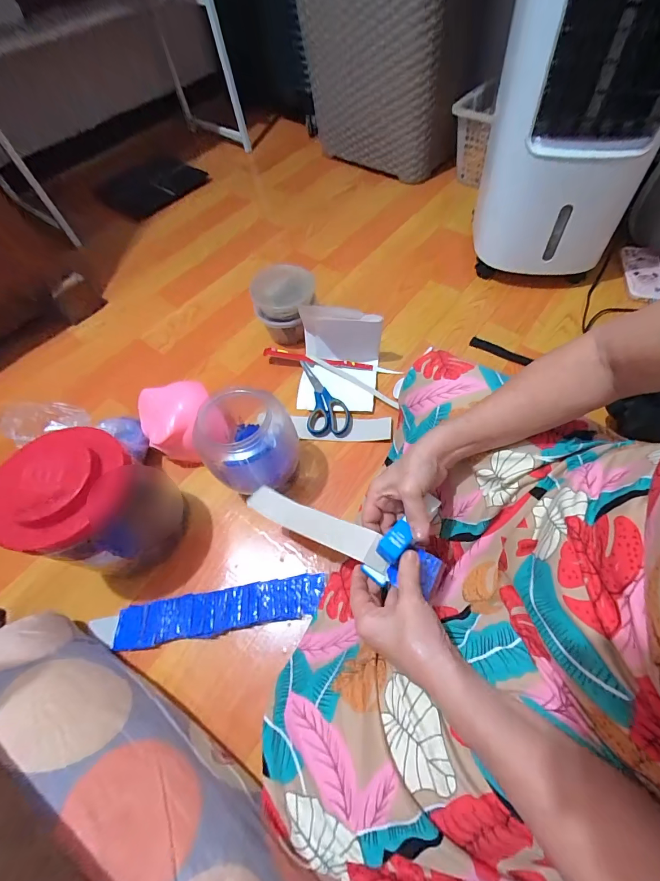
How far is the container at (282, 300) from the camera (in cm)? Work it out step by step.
Endpoints: (283, 263), (284, 346)
Physical size ≈ 15.5 cm
Size in pixels = √((284 - 283)² + (346 - 263)²) = 83 px
Focal length ≈ 370 px
Depth = focal length · physical size / size in pixels = 370 · 15.5 / 83 = 69.1 cm
